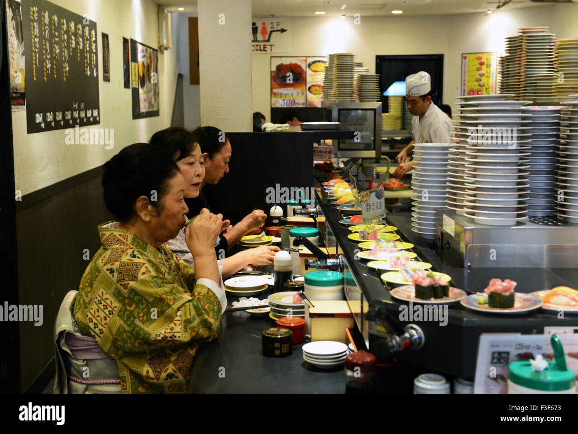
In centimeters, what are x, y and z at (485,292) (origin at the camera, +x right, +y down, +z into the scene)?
(55, 21, 167)

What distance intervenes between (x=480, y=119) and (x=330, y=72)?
5.94m

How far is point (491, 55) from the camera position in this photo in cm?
988

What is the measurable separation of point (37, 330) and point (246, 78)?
2.63 m

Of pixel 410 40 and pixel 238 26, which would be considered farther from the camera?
pixel 410 40

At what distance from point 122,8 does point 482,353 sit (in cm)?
655

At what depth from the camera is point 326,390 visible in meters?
1.71

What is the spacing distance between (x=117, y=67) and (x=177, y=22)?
569cm

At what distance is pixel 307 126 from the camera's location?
206 inches

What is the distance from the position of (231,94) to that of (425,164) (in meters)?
2.95

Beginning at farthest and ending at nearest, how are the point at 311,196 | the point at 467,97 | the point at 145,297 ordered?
1. the point at 311,196
2. the point at 467,97
3. the point at 145,297

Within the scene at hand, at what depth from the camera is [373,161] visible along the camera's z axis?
8381 millimetres

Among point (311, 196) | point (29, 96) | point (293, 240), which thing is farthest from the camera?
point (311, 196)

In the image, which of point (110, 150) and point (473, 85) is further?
point (473, 85)

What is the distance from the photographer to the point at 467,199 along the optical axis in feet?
6.94

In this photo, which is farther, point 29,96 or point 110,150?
point 110,150

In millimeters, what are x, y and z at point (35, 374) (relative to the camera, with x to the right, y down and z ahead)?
(-1658, 1027, 3880)

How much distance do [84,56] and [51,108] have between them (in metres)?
1.16

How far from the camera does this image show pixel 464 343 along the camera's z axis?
1464 millimetres

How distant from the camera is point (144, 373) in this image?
1.92m

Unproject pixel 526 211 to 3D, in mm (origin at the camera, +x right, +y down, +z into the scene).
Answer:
(817, -20, 2032)

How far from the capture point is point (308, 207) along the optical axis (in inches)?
179
